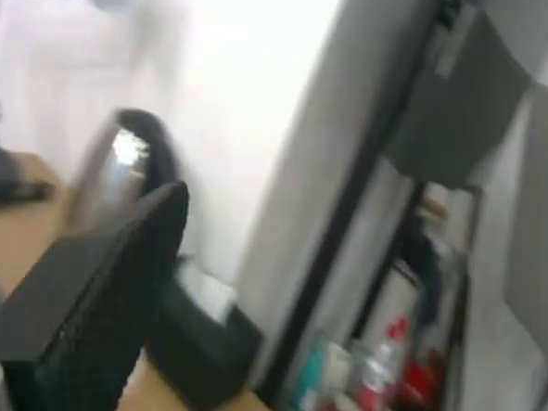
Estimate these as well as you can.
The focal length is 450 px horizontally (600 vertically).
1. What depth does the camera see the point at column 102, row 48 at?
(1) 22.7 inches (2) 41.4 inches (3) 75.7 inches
2
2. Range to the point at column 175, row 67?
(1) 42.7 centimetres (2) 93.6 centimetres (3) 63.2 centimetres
2
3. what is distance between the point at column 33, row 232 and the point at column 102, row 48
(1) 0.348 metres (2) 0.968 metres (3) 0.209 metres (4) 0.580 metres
1
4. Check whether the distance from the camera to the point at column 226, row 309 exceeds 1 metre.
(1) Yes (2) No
2
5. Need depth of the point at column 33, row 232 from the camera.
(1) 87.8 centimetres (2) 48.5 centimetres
1
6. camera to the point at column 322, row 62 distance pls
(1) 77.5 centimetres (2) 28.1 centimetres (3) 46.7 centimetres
1
